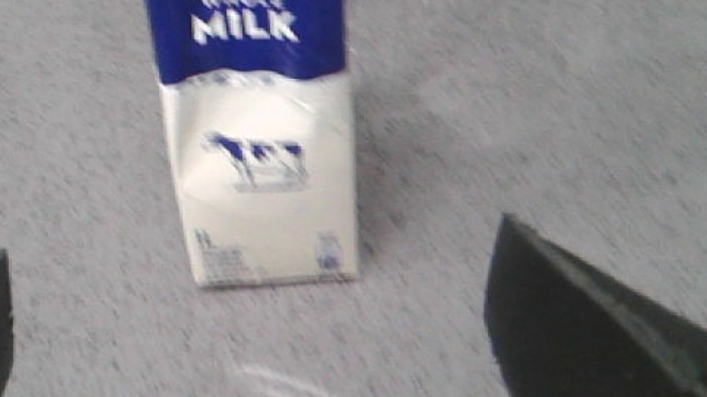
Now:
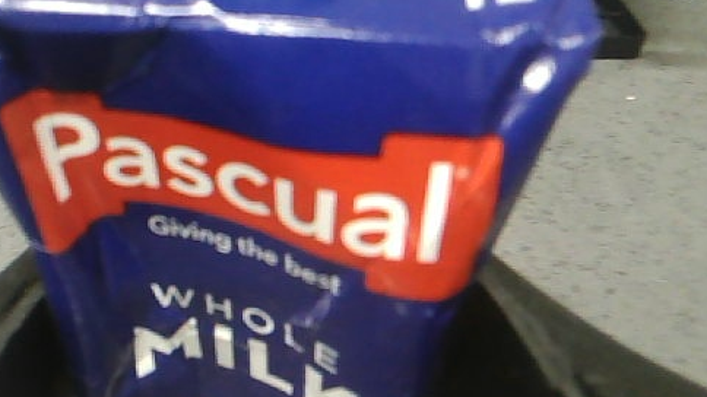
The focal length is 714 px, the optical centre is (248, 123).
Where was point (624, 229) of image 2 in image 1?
[518, 60]
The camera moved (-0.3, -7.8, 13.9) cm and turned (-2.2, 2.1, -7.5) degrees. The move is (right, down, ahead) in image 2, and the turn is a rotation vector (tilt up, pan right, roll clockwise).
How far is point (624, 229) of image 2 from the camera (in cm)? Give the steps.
Same point in image 1: (518, 60)
Lens distortion: small
With the camera's turn undone = (518, 60) rotated by (2.2, -2.1, 7.5) degrees = (497, 67)
Disparity in y = 67 - 229 = -162 px
Pixels from centre = 67 - 123 = -56 px
Depth = (focal length * move down - pixels from centre * move ahead) / disparity = (714 * (-7.8) - (-56) * 13.9) / (-162) = (-5569.2 - (-778.4)) / (-162) = -4790.8 / (-162) = 29.6 cm
